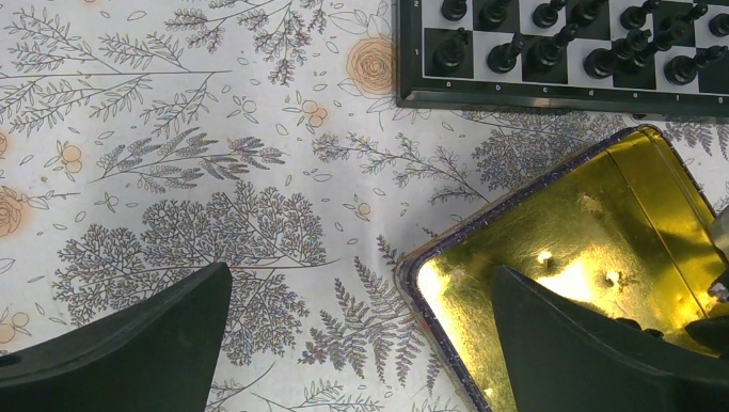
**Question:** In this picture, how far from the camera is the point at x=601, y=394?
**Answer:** 8.0 centimetres

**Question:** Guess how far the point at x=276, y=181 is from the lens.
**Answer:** 28.1 centimetres

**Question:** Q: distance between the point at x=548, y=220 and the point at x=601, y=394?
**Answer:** 23.0 centimetres

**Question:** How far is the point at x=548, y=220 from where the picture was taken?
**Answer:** 29.5 centimetres

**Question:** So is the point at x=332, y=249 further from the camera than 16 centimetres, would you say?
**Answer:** Yes

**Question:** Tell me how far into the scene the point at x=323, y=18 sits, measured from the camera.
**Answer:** 29.7 centimetres

